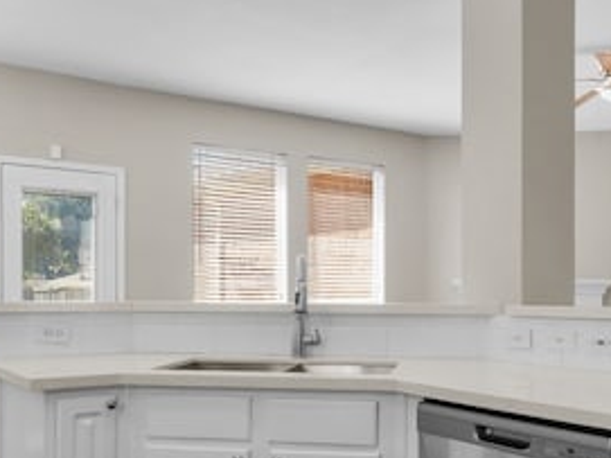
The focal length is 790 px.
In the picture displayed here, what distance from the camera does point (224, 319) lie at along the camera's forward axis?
115 inches

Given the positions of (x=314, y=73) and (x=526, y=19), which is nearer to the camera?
(x=526, y=19)

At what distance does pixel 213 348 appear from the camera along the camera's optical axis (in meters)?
2.93

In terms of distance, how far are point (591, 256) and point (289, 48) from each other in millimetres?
3982

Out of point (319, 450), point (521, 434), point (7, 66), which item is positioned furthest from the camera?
point (7, 66)

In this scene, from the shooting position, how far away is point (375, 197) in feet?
26.0

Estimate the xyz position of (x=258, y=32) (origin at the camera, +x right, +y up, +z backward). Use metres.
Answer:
(-0.28, 1.20, -4.89)

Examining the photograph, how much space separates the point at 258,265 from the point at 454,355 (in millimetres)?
4288

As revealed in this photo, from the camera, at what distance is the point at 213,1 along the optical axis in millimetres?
4356

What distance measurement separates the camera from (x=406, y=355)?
276 centimetres

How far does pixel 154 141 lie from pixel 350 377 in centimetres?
436

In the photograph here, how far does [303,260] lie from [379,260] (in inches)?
206

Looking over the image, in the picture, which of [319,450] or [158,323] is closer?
[319,450]

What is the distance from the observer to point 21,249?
18.0 ft

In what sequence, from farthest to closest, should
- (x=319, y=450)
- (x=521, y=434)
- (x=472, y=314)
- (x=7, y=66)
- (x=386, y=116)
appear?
(x=386, y=116) → (x=7, y=66) → (x=472, y=314) → (x=319, y=450) → (x=521, y=434)

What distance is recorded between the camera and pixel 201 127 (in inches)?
256

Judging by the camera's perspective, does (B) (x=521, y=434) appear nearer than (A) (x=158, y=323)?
Yes

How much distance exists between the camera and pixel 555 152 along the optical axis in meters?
2.80

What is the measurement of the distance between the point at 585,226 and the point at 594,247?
215 millimetres

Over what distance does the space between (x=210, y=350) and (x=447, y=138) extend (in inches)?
226

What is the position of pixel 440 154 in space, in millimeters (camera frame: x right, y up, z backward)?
(1414, 770, -8208)

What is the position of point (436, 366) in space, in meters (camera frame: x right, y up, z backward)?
(0.42, -0.44, -2.49)

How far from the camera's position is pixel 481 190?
2.85 m
